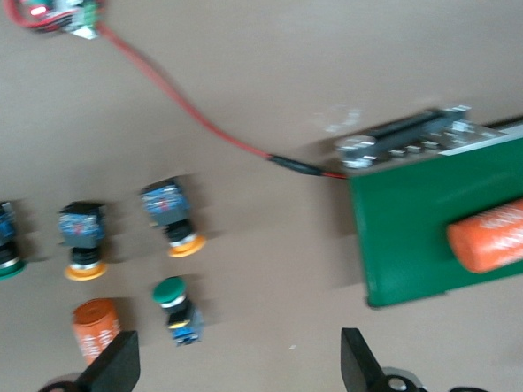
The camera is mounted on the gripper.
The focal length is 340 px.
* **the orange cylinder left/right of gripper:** left
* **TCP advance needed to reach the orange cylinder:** 21 centimetres
